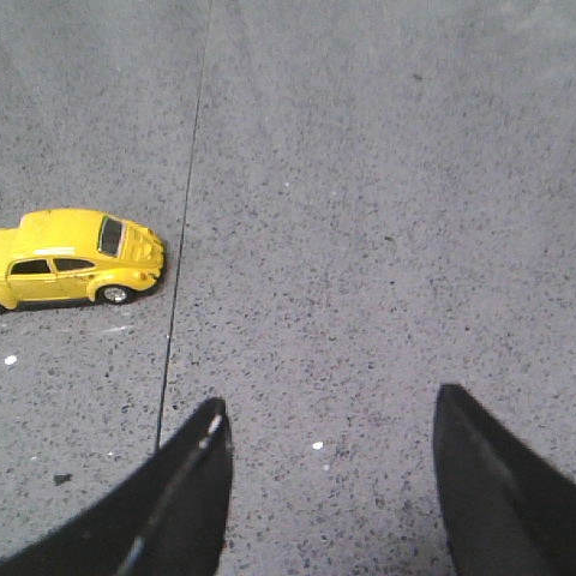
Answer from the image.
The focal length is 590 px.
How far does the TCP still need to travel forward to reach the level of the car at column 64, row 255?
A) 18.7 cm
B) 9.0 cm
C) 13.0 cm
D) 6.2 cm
A) 18.7 cm
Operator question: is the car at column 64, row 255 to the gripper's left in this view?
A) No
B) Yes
B) Yes
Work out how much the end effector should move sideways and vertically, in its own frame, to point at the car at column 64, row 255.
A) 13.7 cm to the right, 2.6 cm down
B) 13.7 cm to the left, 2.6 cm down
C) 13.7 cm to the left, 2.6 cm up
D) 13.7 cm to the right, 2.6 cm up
B) 13.7 cm to the left, 2.6 cm down
